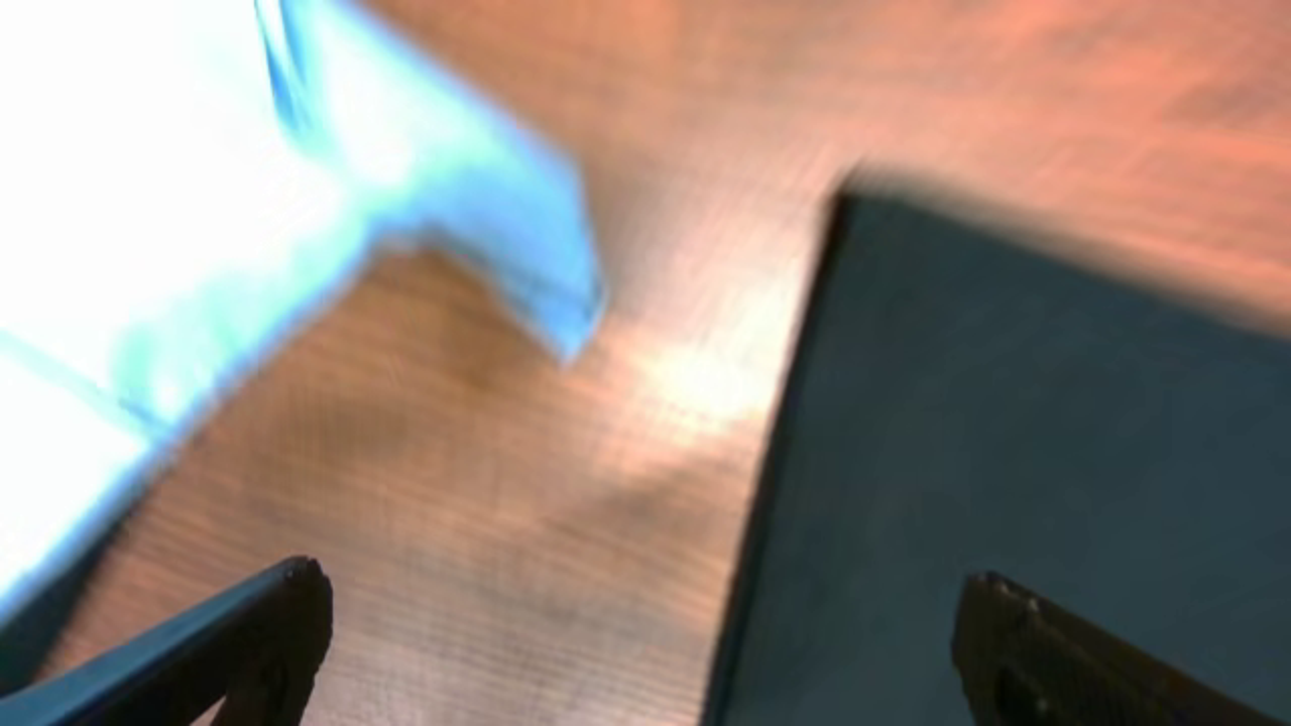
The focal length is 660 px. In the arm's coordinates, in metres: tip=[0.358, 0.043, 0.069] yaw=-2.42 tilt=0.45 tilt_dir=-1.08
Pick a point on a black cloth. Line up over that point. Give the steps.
Black cloth: pixel (1033, 422)
Going straight down, the gripper lands at: (611, 488)
Error right in the picture ~ 0.119 m
Error up in the picture ~ 0.018 m
Picture right, in the arm's axes = (cos(yaw), sin(yaw)) = (cos(-2.42), sin(-2.42)) = (-0.751, -0.661)
Picture up, in the arm's axes = (-sin(yaw), cos(yaw)) = (0.661, -0.751)
Move = error right * picture right + error up * picture up = 0.119 * (-0.751, -0.661) + 0.018 * (0.661, -0.751) = (-0.077, -0.092) m
Goal = tip + move = (0.358, 0.043) + (-0.077, -0.092) = (0.281, -0.049) m
Length of the move = sqrt((-0.077)**2 + (-0.092)**2) = 0.120 m
Lined up to begin with (within 0.02 m)? 0.120 >= 0.02, so no
